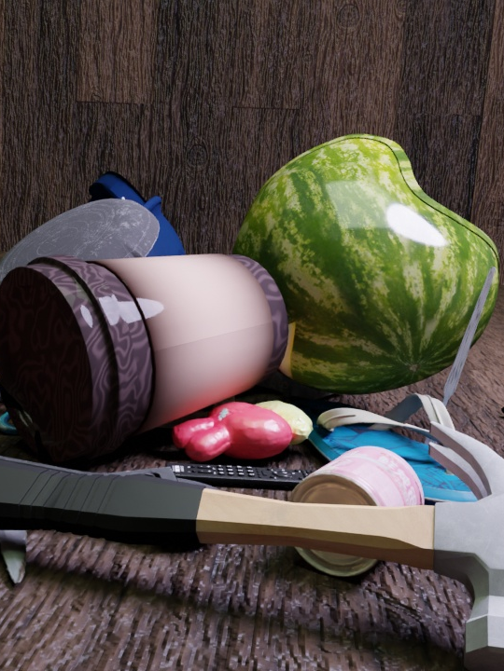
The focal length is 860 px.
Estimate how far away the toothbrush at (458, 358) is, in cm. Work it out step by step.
Opposite edges: (490, 268), (445, 426)
Physical size parallel to the image plane ≈ 14.9 cm
Size in the image = √((490 − 445)² + (426 − 268)²) = 164 px
Depth = focal length × physical size / size in the image = 860 × 14.9 / 164 = 78.1 cm
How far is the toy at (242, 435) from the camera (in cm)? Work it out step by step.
Opposite edges: (172, 433), (312, 427)
Physical size parallel to the image plane ≈ 12.4 cm
Size in the image = √((312 − 172)² + (433 − 427)²) = 140 px
Depth = focal length × physical size / size in the image = 860 × 12.4 / 140 = 76.2 cm
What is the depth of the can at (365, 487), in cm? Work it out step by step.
Opposite edges: (394, 453), (307, 563)
Physical size parallel to the image plane ≈ 9.1 cm
Size in the image = √((394 − 307)² + (563 − 453)²) = 140 px
Depth = focal length × physical size / size in the image = 860 × 9.1 / 140 = 55.9 cm
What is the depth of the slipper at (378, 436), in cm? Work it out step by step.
Opposite edges: (298, 401), (477, 498)
Physical size parallel to the image plane ≈ 18.2 cm
Size in the image = √((477 − 298)² + (498 − 401)²) = 204 px
Depth = focal length × physical size / size in the image = 860 × 18.2 / 204 = 76.7 cm
